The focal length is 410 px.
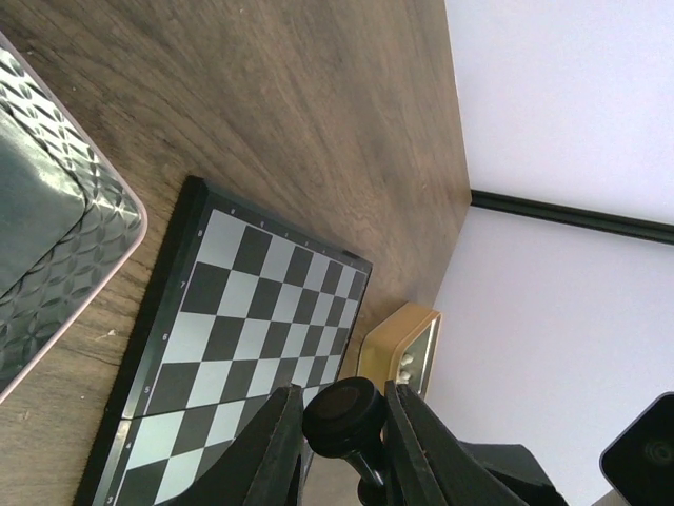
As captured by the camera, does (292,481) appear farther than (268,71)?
No

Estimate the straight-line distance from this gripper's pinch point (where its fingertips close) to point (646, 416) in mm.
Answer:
127

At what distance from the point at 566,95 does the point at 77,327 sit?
69.4 cm

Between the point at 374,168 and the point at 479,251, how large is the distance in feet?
1.808

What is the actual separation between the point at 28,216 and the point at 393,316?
512 mm

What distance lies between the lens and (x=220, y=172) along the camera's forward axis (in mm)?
266

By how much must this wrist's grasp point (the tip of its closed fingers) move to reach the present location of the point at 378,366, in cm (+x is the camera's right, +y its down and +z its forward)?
(4.9, 11.0, 45.2)

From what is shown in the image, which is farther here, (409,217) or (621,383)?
(621,383)

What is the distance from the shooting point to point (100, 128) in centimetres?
19.4

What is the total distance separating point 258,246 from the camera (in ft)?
0.955

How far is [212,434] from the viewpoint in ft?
0.978

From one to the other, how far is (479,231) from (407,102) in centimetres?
53.0

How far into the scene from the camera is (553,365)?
0.787 m

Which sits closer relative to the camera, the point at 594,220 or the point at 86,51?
the point at 86,51

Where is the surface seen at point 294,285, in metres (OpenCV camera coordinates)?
(-0.039, 0.024, 0.345)

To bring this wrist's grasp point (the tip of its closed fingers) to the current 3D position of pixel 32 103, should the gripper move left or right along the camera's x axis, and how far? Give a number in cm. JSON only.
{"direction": "left", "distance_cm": 10.8}

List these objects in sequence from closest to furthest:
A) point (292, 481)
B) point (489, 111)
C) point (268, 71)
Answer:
point (292, 481) → point (268, 71) → point (489, 111)

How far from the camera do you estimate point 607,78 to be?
1.878 feet

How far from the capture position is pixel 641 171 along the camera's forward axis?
70.2 centimetres

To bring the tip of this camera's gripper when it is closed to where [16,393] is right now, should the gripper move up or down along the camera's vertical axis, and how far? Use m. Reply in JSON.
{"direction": "down", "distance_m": 0.029}

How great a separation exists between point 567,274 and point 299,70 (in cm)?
75.4

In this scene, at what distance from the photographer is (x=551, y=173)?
0.805m

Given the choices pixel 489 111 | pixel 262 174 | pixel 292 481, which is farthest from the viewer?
pixel 489 111

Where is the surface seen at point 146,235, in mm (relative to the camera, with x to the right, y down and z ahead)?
(-109, -12, 230)

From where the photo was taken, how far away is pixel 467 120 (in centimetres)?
76.5

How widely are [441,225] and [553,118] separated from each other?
25.2 centimetres

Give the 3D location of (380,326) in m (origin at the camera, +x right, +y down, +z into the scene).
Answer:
(0.056, 0.099, 0.591)
